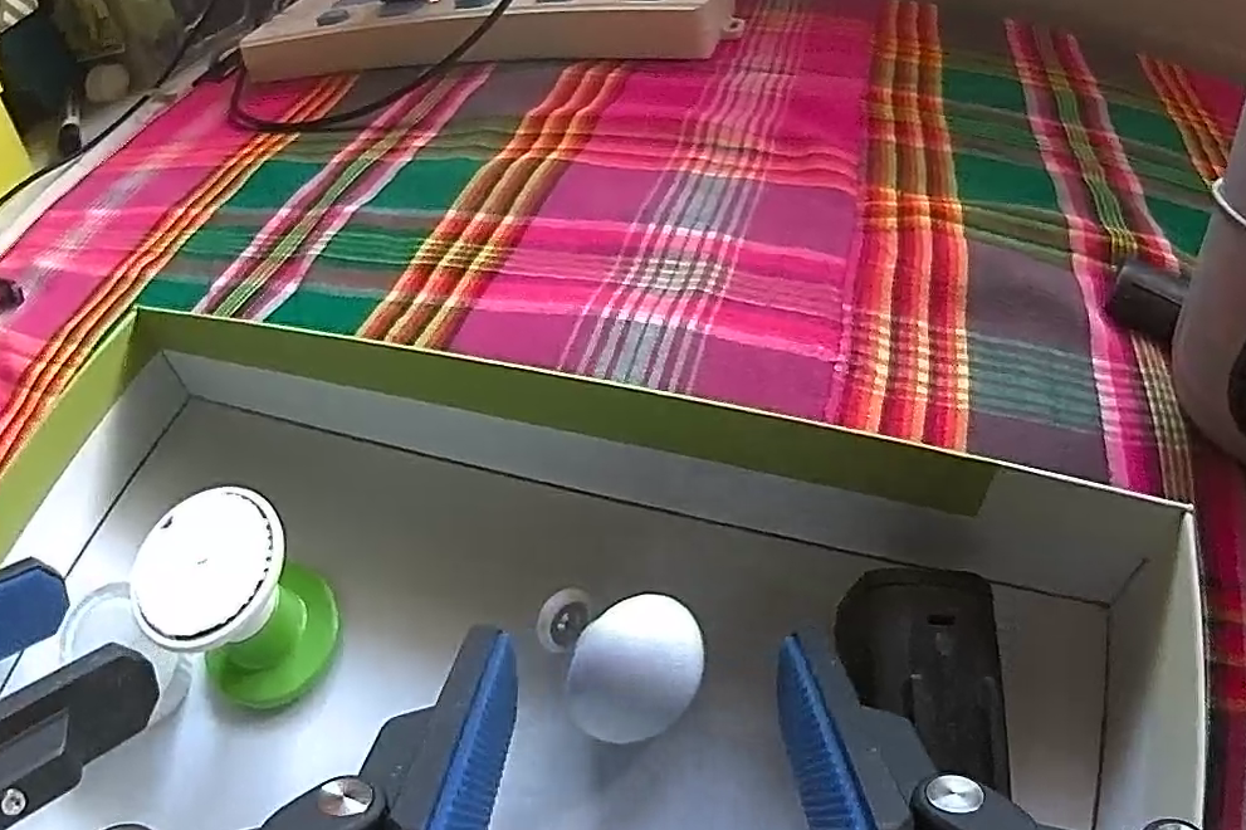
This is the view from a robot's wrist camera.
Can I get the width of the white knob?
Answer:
I'd estimate 2.1 cm.
